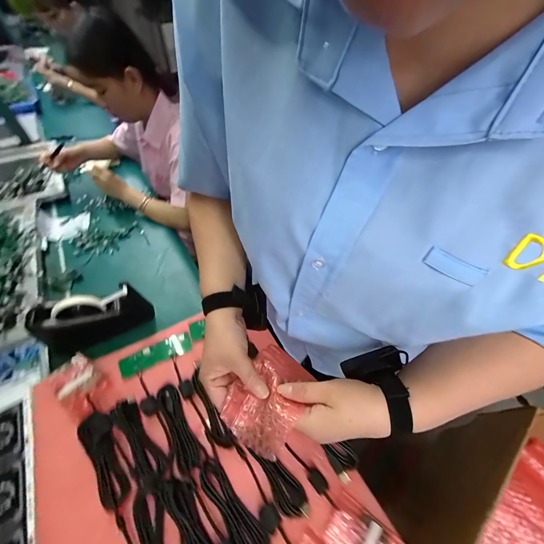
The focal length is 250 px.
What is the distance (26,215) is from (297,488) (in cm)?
96.8

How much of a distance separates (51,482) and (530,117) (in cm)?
66.1

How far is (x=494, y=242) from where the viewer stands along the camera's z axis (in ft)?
0.490

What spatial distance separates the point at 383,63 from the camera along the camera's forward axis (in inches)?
5.60

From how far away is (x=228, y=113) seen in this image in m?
0.194

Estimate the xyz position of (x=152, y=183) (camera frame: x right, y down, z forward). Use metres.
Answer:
(-0.455, -0.334, 0.950)

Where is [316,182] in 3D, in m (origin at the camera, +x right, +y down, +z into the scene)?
(0.033, -0.066, 0.186)

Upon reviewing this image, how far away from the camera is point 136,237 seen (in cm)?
76.2

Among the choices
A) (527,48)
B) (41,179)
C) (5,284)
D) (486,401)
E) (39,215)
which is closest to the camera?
(527,48)

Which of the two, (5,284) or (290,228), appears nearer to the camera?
(290,228)

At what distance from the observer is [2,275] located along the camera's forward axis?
56.2 centimetres

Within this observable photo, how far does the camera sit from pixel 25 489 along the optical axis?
1.253 feet

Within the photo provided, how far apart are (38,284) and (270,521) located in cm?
68.9

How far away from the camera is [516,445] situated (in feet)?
1.335

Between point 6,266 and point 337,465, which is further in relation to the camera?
point 6,266

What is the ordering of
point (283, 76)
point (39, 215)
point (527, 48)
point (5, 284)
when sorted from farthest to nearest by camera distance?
point (39, 215)
point (5, 284)
point (283, 76)
point (527, 48)

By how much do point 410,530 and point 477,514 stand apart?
0.144 metres

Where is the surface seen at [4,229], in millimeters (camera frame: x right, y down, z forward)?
(-703, -111, 657)

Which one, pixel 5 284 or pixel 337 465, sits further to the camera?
pixel 5 284

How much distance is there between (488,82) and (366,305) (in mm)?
157

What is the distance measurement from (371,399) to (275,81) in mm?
288

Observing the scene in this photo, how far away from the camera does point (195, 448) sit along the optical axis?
0.412 m

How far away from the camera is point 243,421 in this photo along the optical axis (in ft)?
0.931
